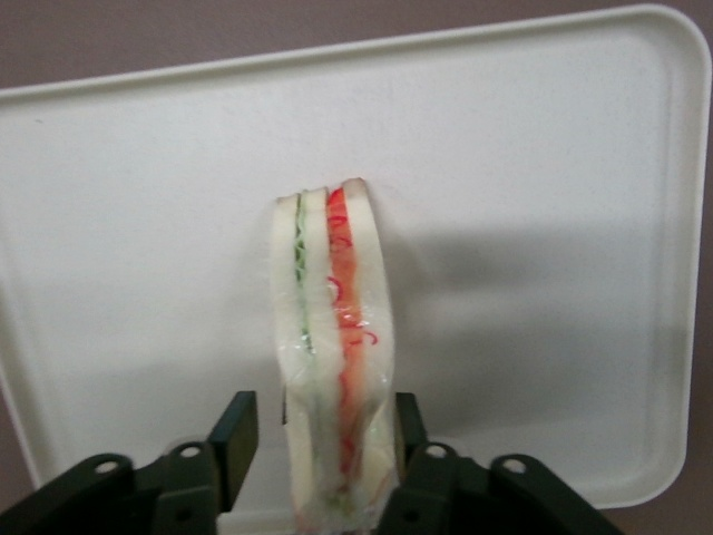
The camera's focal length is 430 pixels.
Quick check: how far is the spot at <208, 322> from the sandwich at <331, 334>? The 3D distance between the spot at <208, 322> and the sandwich at <331, 334> comes to 0.111 meters.
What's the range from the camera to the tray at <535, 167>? The tray at <535, 167> is at a depth of 0.219 meters.
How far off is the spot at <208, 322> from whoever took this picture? The distance between the camera and the spot at <208, 322> comes out to 0.242 meters.
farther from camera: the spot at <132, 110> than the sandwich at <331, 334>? yep
